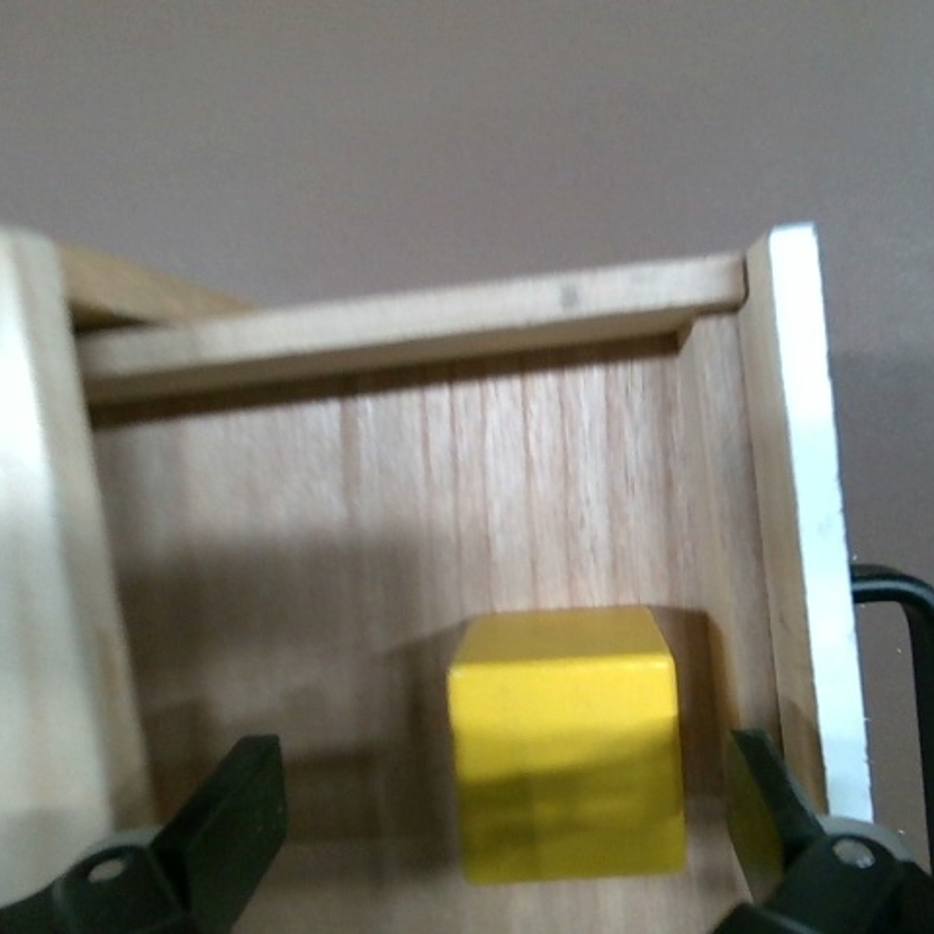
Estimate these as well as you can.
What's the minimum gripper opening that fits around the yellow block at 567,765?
Edge to edge, the yellow block at 567,765 spans 4.7 centimetres.
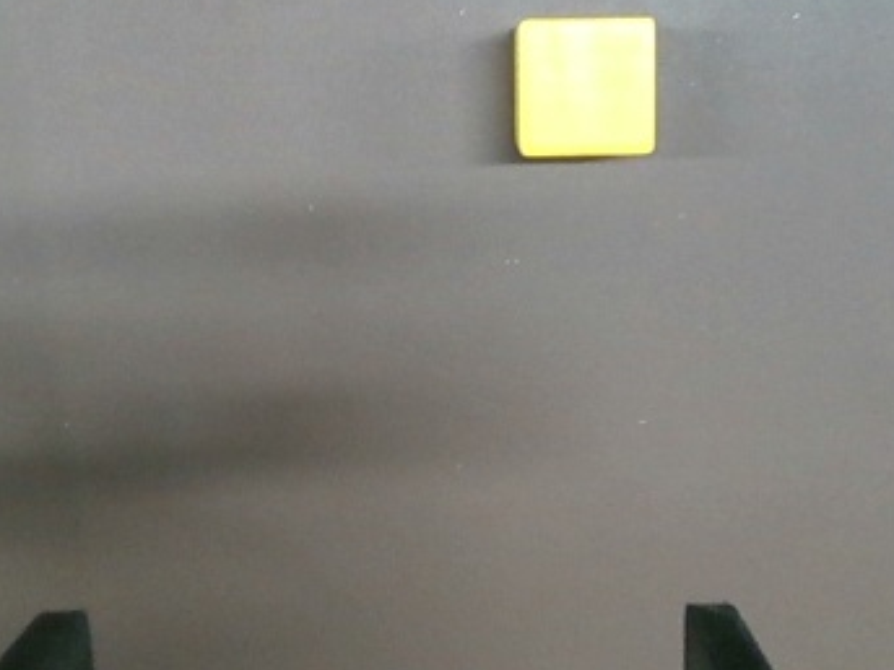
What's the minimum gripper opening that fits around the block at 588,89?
Edge to edge, the block at 588,89 spans 5.2 centimetres.
